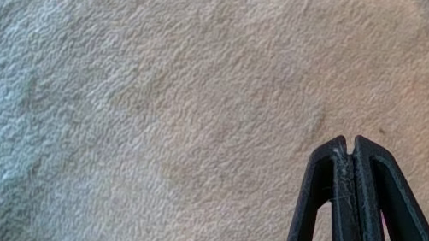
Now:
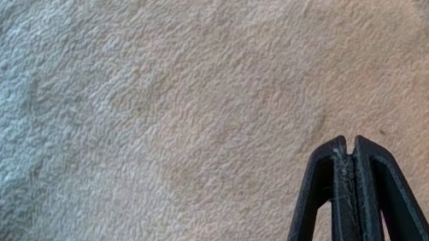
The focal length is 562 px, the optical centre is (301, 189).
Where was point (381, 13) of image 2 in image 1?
[381, 11]
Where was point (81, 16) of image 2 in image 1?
[80, 14]
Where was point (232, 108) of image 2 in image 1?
[232, 106]
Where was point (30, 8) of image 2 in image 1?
[28, 6]
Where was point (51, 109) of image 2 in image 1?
[49, 107]
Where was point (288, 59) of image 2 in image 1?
[288, 57]
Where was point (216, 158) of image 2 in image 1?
[215, 157]
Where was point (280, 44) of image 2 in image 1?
[280, 42]
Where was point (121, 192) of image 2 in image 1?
[120, 191]
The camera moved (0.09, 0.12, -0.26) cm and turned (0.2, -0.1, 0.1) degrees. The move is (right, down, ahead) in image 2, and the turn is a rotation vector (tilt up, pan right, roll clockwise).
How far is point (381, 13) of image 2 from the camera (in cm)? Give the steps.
Match in image 1: (381, 11)
Lens distortion: small
Without the rotation = (381, 11) rotated by (-0.2, 0.1, -0.1) degrees = (382, 13)
Disparity in x = 382 − 381 = 1 px, too small to triangulate
Depth by eye ≈ 64.7 cm
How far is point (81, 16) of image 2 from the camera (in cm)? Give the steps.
Match in image 1: (80, 14)
Lens distortion: small
Without the rotation = (80, 14) rotated by (-0.2, 0.1, -0.1) degrees = (81, 17)
Disparity in y = 17 − 16 = 1 px, too small to triangulate
Depth by eye ≈ 64.4 cm
